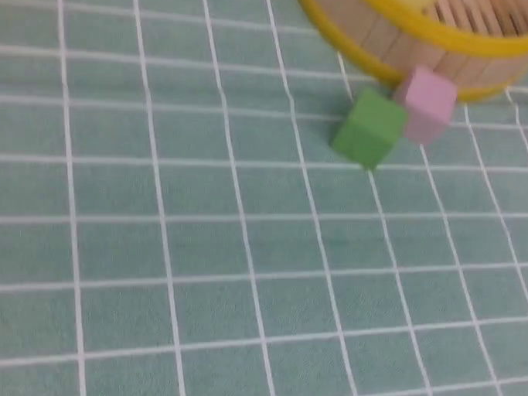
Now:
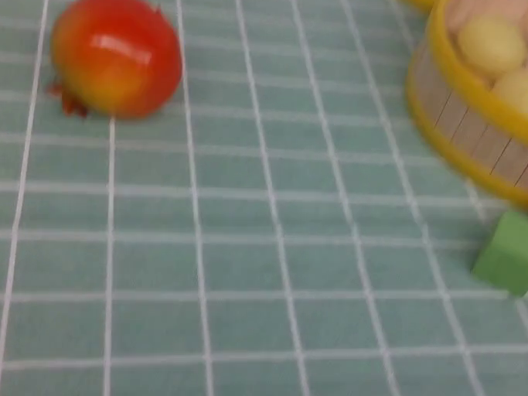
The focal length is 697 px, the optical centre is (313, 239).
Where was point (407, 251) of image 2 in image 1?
[273, 123]
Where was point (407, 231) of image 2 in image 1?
[275, 103]
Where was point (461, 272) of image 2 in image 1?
[321, 145]
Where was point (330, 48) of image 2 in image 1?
out of view
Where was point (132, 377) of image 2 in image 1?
[0, 236]
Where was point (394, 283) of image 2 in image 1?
[257, 153]
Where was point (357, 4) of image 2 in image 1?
out of view
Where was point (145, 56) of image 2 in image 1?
out of view
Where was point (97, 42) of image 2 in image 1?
out of view
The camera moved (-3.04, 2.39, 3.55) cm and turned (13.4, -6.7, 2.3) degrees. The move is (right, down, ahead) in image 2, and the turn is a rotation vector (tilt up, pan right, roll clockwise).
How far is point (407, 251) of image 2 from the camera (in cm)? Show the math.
Match in image 1: (273, 123)
Lens distortion: small
Corrected for the turn = (273, 123) rotated by (-13.4, 6.7, -2.3) degrees = (354, 287)
Parallax in x = 354 − 407 = -53 px
Pixels from centre = 354 − 313 = 41 px
Depth = (focal length × move right − pixels from centre × move ahead) / parallax = (697 × (-3.04) − 41 × 3.55) / (-53) = (-2118.88 − 145.55) / (-53) = -2264.43 / (-53) = 42.7 cm
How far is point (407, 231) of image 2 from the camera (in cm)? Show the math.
Match in image 1: (275, 103)
Lens distortion: small
Corrected for the turn = (275, 103) rotated by (-13.4, 6.7, -2.3) degrees = (355, 268)
Parallax in x = 355 − 407 = -52 px
Pixels from centre = 355 − 313 = 42 px
Depth = (focal length × move right − pixels from centre × move ahead) / parallax = (697 × (-3.04) − 42 × 3.55) / (-52) = (-2118.88 − 149.1) / (-52) = -2267.98 / (-52) = 43.6 cm
